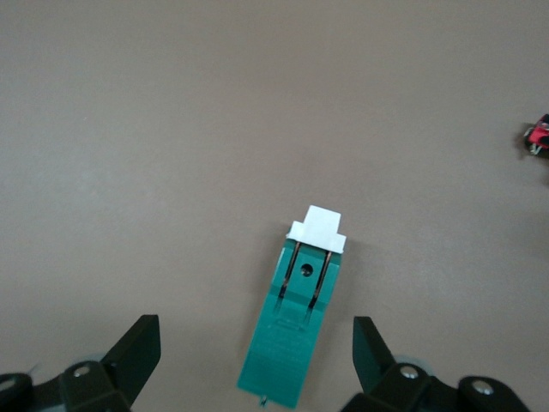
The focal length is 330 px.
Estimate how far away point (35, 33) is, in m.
0.33
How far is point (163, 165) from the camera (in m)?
0.29
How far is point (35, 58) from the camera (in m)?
0.33
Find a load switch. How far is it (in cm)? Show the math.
Pixel: (299, 322)
Edge pixels: (265, 297), (322, 317)
Size in the image = √((322 − 265)² + (317 − 297)²) = 60 px
Real size ≈ 4.2 cm
Depth = focal length × real size ÷ size in the image = 330 × 4.2 ÷ 60 = 23.1 cm
